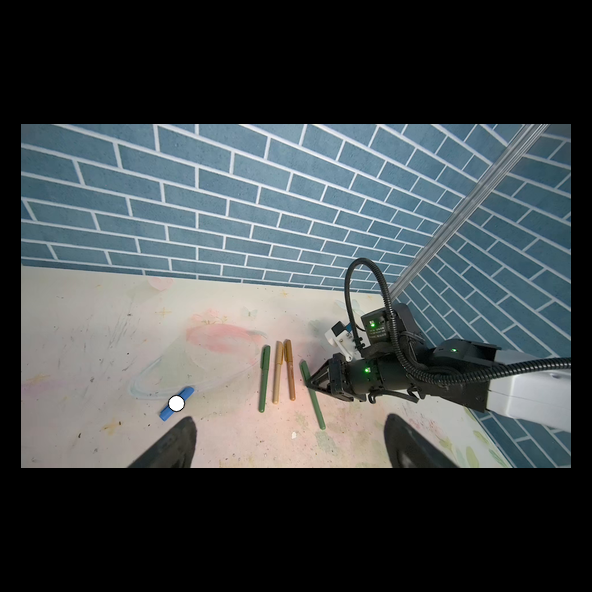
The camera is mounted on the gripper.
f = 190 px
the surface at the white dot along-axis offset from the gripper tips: 0.17 m.
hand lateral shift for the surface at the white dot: Left 0.19 m.
